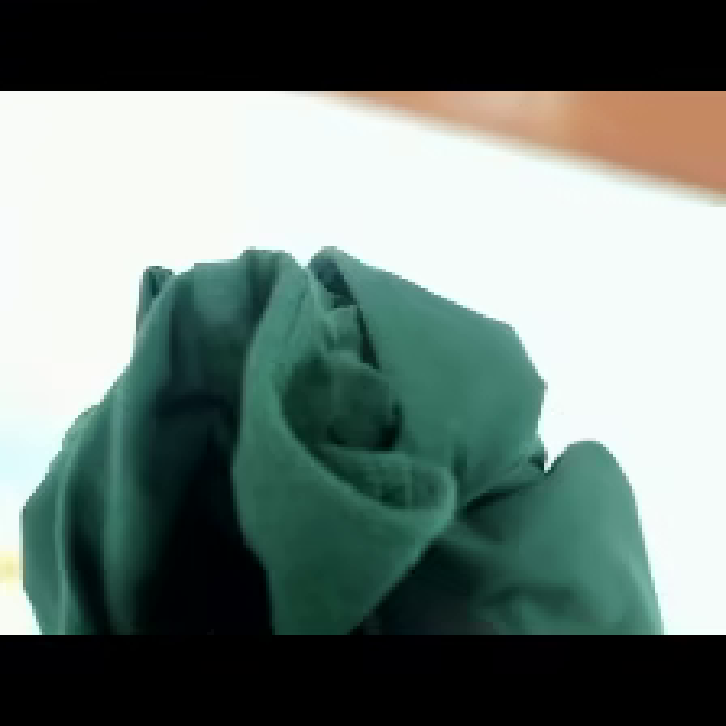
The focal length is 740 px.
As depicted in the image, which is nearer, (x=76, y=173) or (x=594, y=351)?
(x=594, y=351)

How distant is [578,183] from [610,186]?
2.4 centimetres

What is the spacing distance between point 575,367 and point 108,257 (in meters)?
0.39

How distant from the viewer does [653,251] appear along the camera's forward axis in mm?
538

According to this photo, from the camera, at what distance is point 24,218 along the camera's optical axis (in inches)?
26.84

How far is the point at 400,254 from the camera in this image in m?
0.58

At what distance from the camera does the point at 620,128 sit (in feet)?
1.91

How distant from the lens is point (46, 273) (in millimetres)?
650

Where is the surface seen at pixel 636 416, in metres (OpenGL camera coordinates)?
(0.207, -0.008, -0.480)

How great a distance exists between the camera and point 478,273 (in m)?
0.56

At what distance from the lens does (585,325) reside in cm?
52.2

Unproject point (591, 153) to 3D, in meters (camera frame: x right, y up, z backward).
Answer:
(0.213, 0.192, -0.574)

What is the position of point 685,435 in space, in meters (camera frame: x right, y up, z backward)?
(0.233, -0.020, -0.468)

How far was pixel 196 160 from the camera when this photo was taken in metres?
0.68

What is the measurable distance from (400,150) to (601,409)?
0.925ft

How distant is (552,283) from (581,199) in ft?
0.26

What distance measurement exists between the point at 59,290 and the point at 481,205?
35.8 centimetres

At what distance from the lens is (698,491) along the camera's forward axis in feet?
1.48

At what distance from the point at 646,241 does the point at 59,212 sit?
49.8 centimetres
